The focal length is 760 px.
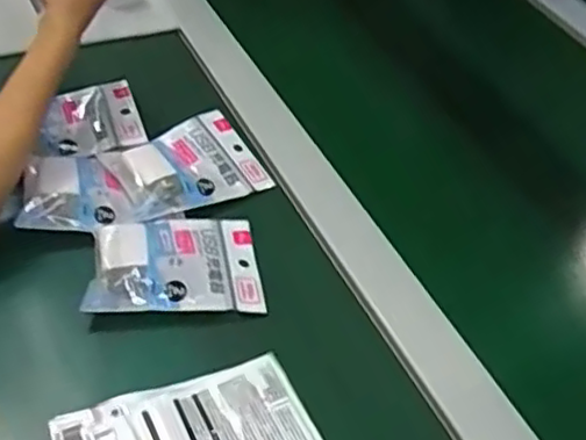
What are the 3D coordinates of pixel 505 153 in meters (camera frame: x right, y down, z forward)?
(0.300, -0.093, 1.090)

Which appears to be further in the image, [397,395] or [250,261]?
[397,395]

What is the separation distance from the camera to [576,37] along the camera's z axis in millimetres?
1015

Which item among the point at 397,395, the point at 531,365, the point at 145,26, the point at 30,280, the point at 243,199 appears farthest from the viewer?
the point at 531,365

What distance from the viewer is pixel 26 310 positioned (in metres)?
0.611

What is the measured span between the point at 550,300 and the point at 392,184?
293mm

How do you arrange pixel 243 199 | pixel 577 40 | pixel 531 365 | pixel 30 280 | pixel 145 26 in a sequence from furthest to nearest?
pixel 531 365
pixel 577 40
pixel 145 26
pixel 243 199
pixel 30 280

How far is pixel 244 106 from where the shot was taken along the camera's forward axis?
1.038m

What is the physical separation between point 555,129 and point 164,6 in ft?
1.817

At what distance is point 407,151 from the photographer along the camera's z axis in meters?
1.097

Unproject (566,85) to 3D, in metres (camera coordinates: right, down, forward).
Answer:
(0.365, -0.179, 1.030)

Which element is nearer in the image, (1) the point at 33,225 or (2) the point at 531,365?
(1) the point at 33,225

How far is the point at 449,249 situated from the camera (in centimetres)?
116.2

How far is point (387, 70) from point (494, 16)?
15.4cm

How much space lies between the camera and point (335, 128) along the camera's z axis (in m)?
1.087

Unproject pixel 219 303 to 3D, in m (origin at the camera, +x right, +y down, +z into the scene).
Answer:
(-0.056, 0.063, 0.570)

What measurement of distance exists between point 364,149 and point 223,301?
0.576 meters

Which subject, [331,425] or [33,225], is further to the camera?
[331,425]

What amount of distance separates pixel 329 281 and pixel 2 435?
1.056 ft

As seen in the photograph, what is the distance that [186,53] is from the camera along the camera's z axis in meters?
0.850

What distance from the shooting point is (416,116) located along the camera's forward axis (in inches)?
42.56

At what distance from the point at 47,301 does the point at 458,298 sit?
2.431 feet

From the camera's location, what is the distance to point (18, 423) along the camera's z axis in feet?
2.149
